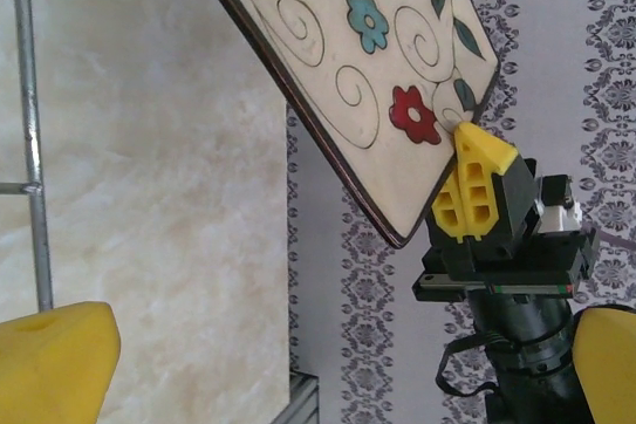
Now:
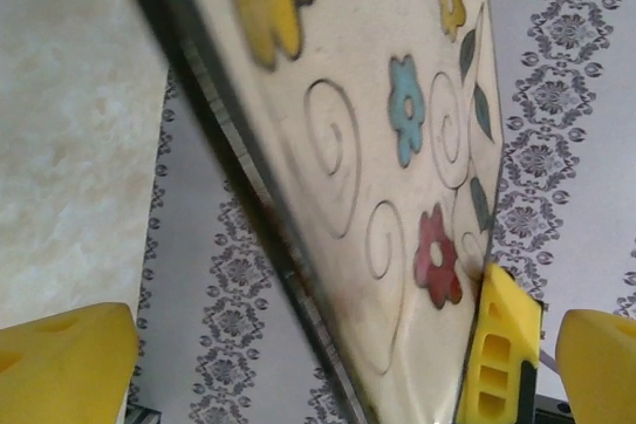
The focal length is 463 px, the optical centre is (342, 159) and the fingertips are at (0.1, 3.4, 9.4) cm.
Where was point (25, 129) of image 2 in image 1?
[196, 121]
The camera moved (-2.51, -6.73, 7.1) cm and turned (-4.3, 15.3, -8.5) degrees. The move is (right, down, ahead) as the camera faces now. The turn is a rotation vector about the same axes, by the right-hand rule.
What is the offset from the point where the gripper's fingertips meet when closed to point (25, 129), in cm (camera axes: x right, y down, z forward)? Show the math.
In image 1: (196, 121)
Lens distortion: small
With the camera's turn undone = (196, 121) rotated by (4.3, -15.3, 8.5) degrees = (53, 44)
Shift in y = 44 - 129 = -85 px
Pixels from centre = 44 - 159 = -115 px
Depth = (focal length * move down - pixels from centre * move ahead) / shift = (463 * (-6.73) - (-115) * 7.1) / (-85) = (-3115.99 - (-816.5)) / (-85) = -2299.49 / (-85) = 27.1 cm
Right of the camera: about -18.9 cm
Down from the camera: about -1.8 cm
From the fingertips = (right, down, depth) - fingertips = (-18.9, -1.8, 27.1) - (0.1, 3.4, 9.4) = (-19.0, -5.2, 17.7) cm
Between the fingers? no
